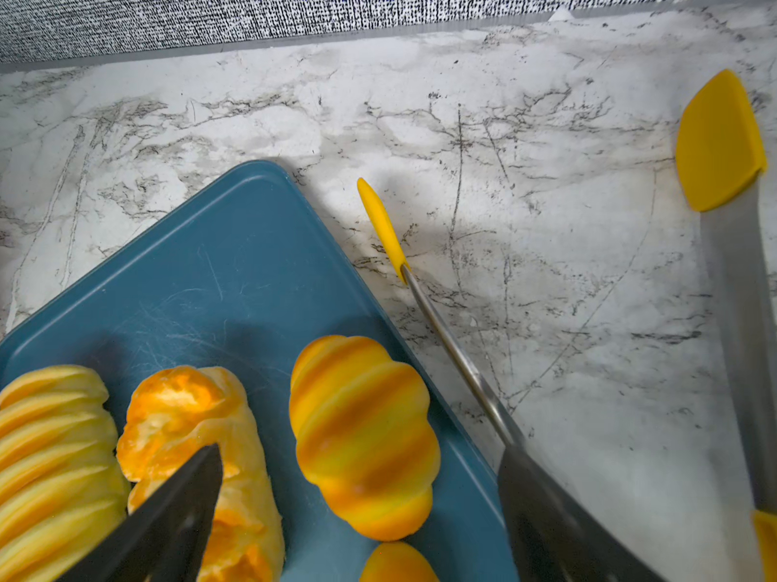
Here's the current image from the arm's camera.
<question>Identify whether the dark blue tray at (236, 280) is left or right of the gripper in the image.</question>
<answer>Left.</answer>
<question>Could you estimate how far the dark blue tray is from the camera?</question>
<answer>22.7 cm.</answer>
